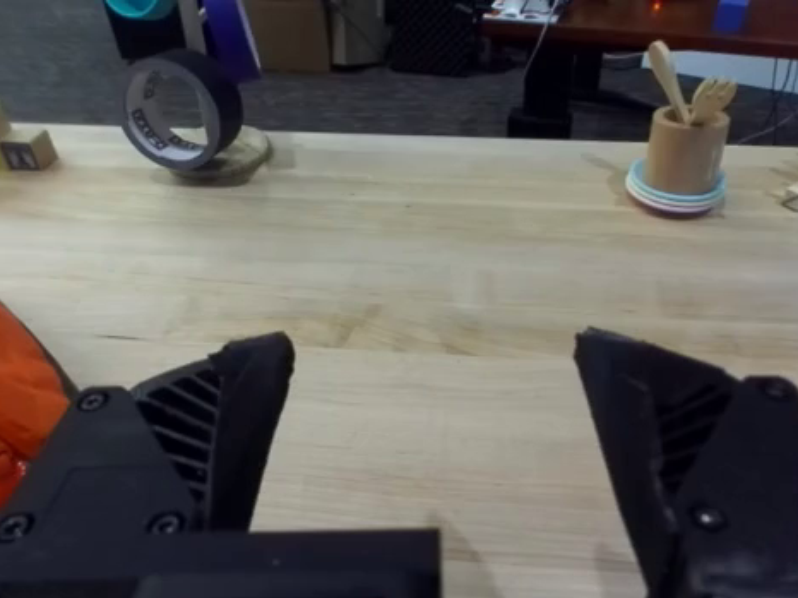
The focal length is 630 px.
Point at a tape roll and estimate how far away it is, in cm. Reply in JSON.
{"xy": [166, 148], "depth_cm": 56.2}
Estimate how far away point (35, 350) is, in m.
0.346
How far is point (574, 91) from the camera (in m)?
2.758
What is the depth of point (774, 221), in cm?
51.6
